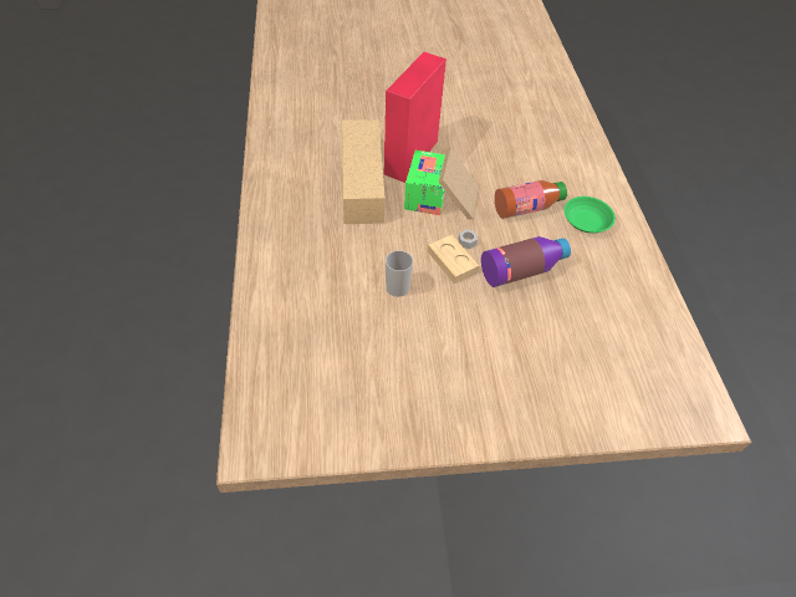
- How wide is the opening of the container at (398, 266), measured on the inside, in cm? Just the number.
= 3.5
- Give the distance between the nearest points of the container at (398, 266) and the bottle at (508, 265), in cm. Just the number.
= 10.8
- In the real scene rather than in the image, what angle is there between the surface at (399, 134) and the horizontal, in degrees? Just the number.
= 90
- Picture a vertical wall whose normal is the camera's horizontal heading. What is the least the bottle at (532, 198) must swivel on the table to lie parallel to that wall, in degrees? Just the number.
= 18
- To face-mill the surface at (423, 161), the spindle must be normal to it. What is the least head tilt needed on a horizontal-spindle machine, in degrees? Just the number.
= 90
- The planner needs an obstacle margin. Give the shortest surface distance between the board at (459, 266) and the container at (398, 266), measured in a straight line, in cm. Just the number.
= 5.7
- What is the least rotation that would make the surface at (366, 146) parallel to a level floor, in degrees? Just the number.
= 0
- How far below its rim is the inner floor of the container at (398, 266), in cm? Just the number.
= 5.5
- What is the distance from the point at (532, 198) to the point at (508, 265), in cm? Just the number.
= 15.5
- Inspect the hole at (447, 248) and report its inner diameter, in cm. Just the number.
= 2.1
